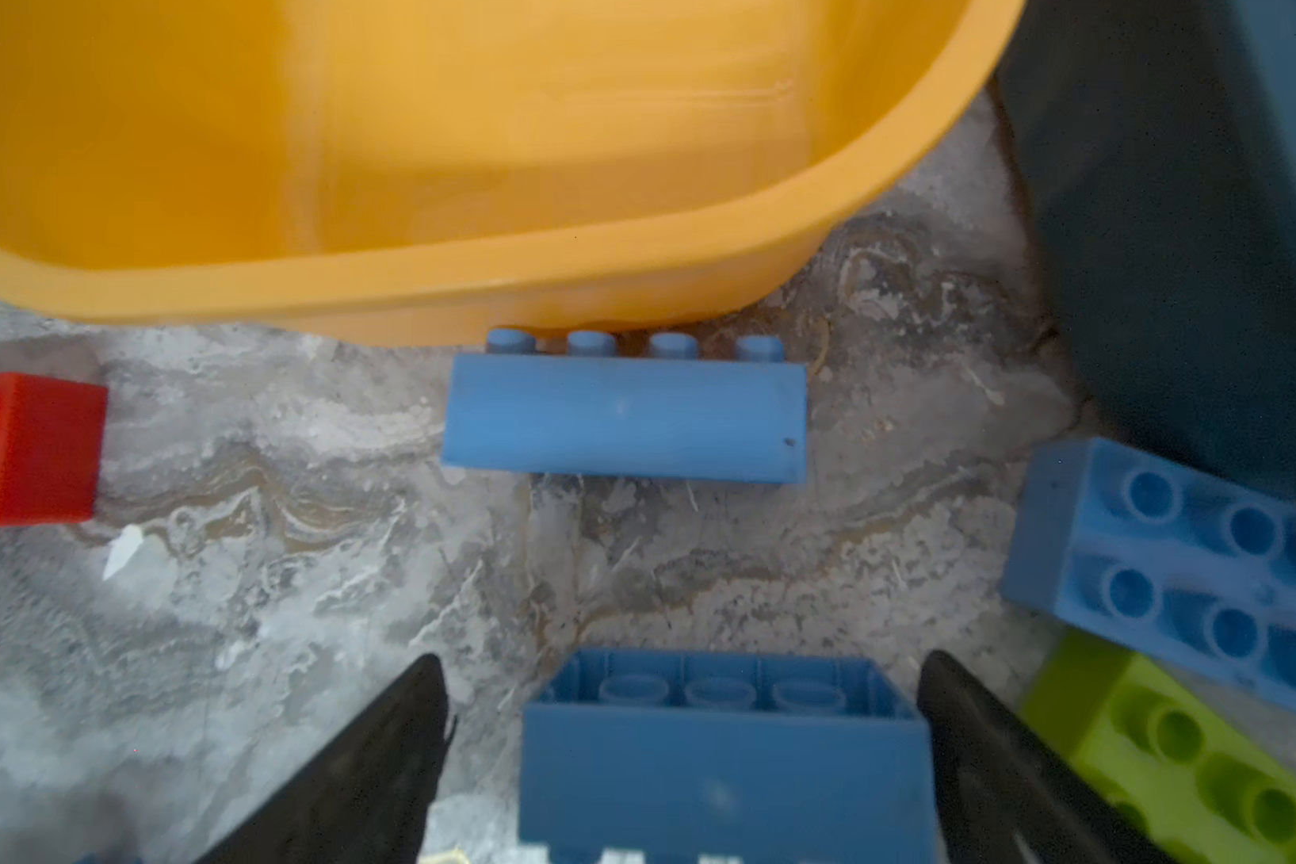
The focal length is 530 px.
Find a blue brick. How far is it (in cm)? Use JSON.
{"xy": [746, 756], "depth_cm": 8.1}
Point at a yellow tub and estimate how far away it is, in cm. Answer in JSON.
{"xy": [355, 125], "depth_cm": 13.7}
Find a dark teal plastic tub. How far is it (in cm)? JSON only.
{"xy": [1237, 79], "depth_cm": 5.9}
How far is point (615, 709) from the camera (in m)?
0.09
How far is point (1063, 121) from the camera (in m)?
0.10
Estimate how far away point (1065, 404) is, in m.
0.12
